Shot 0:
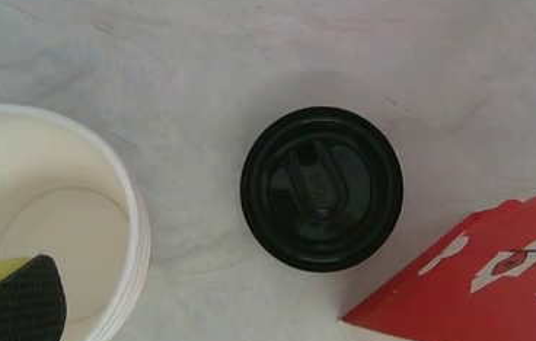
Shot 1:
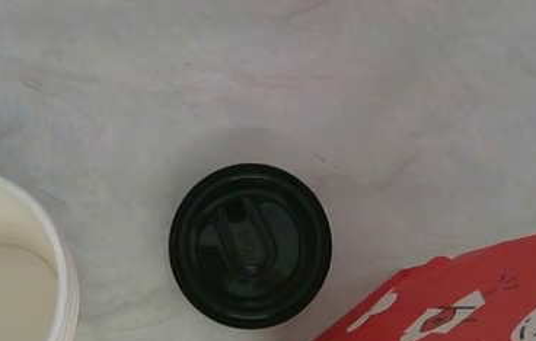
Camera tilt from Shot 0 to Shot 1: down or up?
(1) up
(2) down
(1)
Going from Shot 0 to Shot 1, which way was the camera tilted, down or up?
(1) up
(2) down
(1)
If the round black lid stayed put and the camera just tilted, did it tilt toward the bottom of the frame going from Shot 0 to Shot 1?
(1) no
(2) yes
(1)
